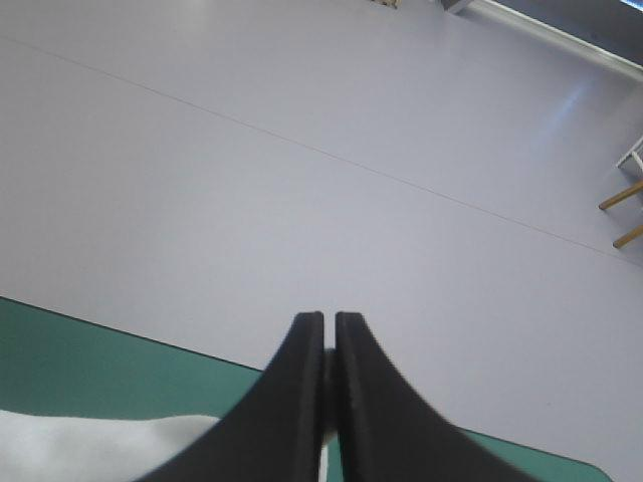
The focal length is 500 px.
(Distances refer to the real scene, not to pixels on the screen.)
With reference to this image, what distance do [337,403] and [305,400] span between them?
1.20 inches

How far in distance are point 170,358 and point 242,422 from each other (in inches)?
15.97

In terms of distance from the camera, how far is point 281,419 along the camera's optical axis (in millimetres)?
75

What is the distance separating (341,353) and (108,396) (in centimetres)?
37.5

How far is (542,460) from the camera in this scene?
0.500 meters

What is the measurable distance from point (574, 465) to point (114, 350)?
46.4cm

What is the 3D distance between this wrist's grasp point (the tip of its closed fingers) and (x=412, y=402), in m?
0.045

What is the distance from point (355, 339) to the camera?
10.1 centimetres

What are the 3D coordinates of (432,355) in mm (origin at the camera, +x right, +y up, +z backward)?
(126, -156, -560)

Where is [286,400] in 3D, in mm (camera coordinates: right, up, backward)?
(-5, -30, -81)

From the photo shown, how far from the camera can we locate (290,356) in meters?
0.095

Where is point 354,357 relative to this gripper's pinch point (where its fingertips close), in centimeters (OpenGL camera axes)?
(0.5, 0.6, 2.8)

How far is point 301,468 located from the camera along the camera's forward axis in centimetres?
6.2

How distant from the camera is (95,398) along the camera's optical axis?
40.1 centimetres

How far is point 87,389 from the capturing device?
405mm

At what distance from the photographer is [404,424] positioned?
73mm

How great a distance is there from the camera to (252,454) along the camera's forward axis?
6.5cm

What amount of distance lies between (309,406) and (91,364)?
402 mm

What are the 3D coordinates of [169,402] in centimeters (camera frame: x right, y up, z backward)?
(-12.7, -15.5, -41.9)
